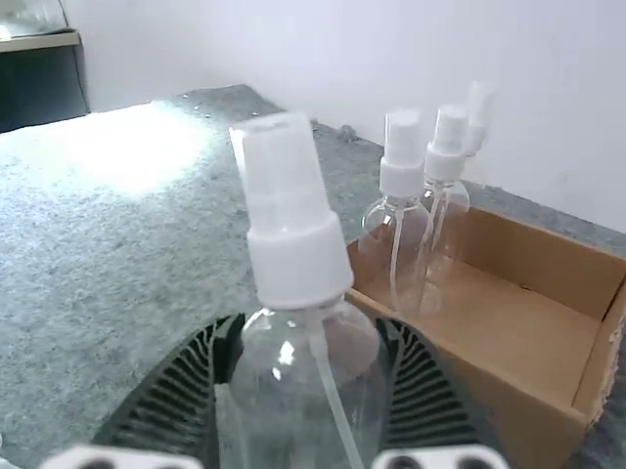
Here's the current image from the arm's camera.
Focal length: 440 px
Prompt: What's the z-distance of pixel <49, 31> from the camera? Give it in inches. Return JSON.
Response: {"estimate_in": 43.8}

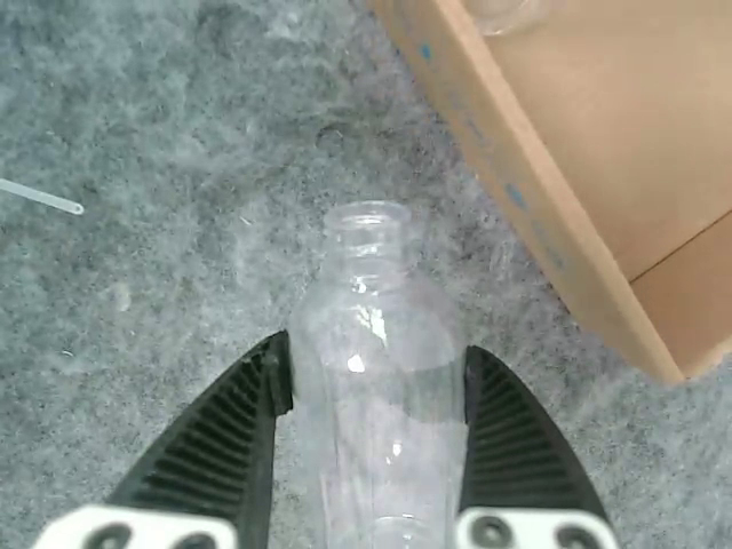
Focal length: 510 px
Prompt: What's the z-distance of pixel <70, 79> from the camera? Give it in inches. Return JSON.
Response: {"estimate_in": 6.1}

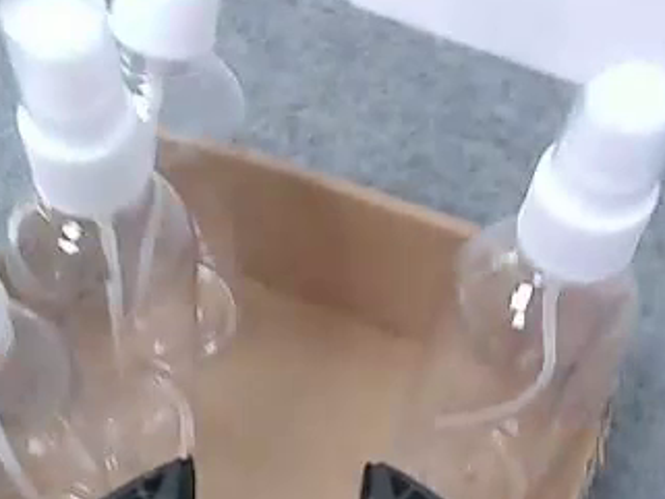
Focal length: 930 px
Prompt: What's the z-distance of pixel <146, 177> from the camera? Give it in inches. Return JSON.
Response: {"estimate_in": 7.4}

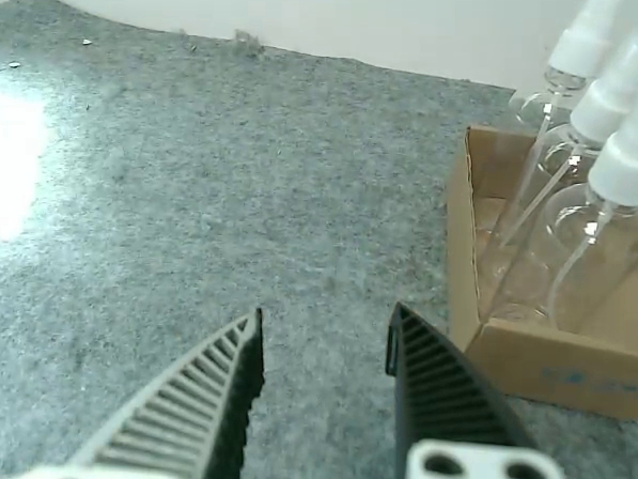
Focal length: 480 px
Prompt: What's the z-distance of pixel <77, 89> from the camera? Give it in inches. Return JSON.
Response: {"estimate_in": 12.3}

